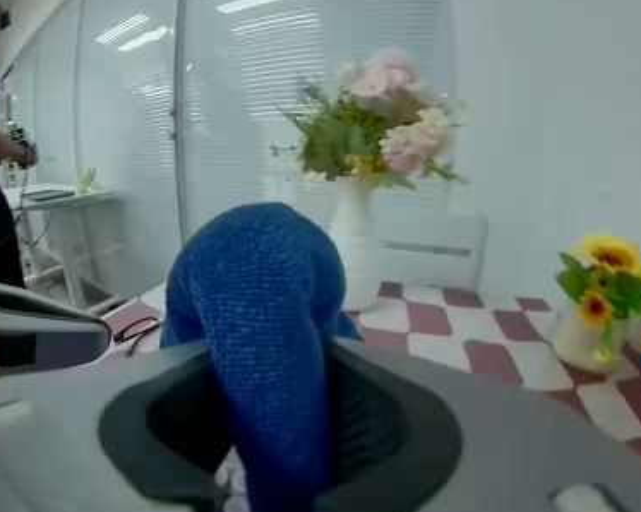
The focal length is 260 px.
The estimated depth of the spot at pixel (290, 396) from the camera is 3.1 in.
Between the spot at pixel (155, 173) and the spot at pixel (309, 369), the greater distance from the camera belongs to the spot at pixel (155, 173).
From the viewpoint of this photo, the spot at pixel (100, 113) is 40.2 in away.
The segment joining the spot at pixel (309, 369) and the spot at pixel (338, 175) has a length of 11.8 in.
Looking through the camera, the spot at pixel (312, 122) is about 12.5 in away.
